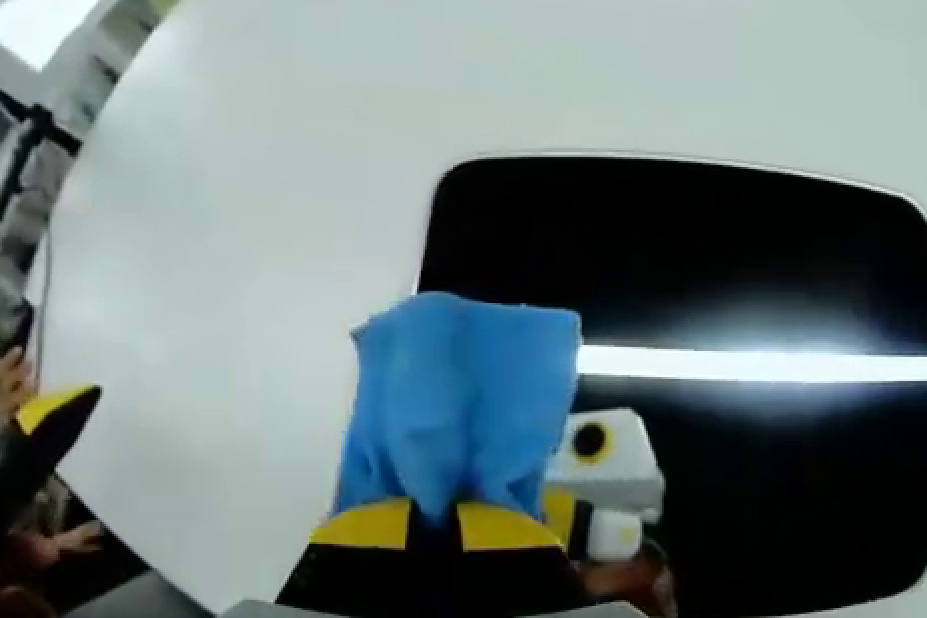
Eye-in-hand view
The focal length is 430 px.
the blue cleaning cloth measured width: 6.0 centimeters
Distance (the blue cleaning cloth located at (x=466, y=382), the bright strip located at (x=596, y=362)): 4.8 centimeters
